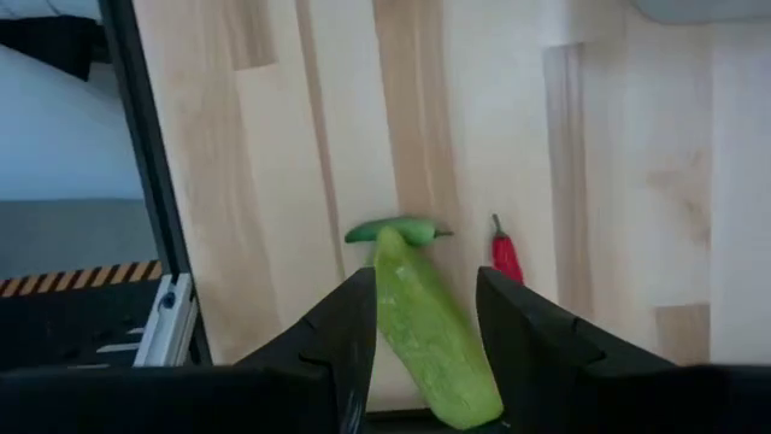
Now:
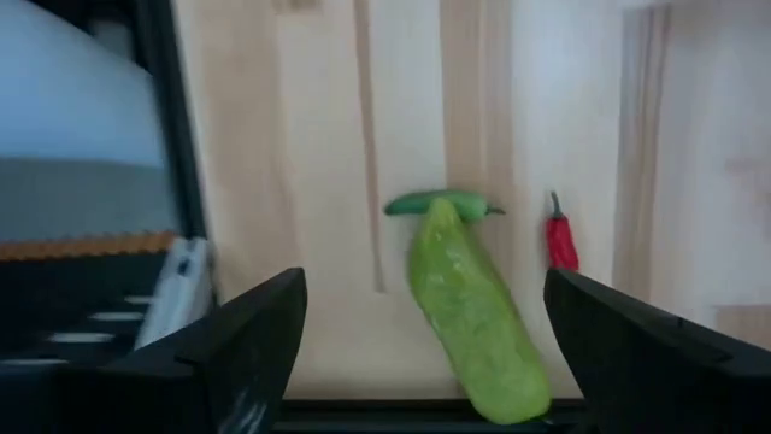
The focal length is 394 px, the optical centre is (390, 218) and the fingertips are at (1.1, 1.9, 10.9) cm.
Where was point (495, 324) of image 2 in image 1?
[445, 339]
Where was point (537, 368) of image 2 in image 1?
[487, 376]
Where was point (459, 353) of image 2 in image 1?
[416, 367]
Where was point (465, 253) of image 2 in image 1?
[413, 276]
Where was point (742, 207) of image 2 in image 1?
[667, 217]
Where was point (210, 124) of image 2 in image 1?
[185, 170]
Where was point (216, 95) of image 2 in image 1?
[189, 144]
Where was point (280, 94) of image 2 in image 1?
[244, 141]
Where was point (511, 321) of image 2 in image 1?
[460, 335]
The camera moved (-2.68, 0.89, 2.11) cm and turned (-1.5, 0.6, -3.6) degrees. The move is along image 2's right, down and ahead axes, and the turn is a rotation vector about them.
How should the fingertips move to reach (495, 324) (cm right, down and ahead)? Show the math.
In image 1: (445, 339)
Lens distortion: small
Corrected for the turn = (445, 339) rotated by (1.5, -0.6, 3.6) degrees = (433, 331)
Disparity in x = 433 - 495 = -62 px
Pixels from centre = 433 - 390 = 43 px
Depth = (focal length * move right - pixels from centre * move ahead) / disparity = (394 * (-2.68) - 43 * 2.11) / (-62) = (-1055.92 - 90.73) / (-62) = -1146.65 / (-62) = 18.5 cm
Right of the camera = (x - centre x) * depth / focal length = (495 - 390) * 18.5 / 394 = 4.9 cm
Down from the camera = (y - centre y) * depth / focal length = (324 - 218) * 18.5 / 394 = 5.0 cm
From the fingertips = (right, down, depth) - fingertips = (4.9, 5.0, 18.5) - (1.1, 1.9, 10.9) = (3.8, 3.1, 7.6) cm
Between the fingers? no
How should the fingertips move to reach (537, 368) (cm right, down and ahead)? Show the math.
In image 1: (487, 376)
Lens distortion: small
Corrected for the turn = (487, 376) rotated by (1.5, -0.6, 3.6) degrees = (472, 369)
Disparity in x = 472 - 537 = -65 px
Pixels from centre = 472 - 390 = 82 px
Depth = (focal length * move right - pixels from centre * move ahead) / disparity = (394 * (-2.68) - 82 * 2.11) / (-65) = (-1055.92 - 173.02) / (-65) = -1228.94 / (-65) = 18.9 cm
Right of the camera ~ 7.2 cm
Down from the camera ~ 7.3 cm
From the fingertips = (right, down, depth) - fingertips = (7.2, 7.3, 18.9) - (1.1, 1.9, 10.9) = (6.1, 5.4, 8.0) cm
Between the fingers? no
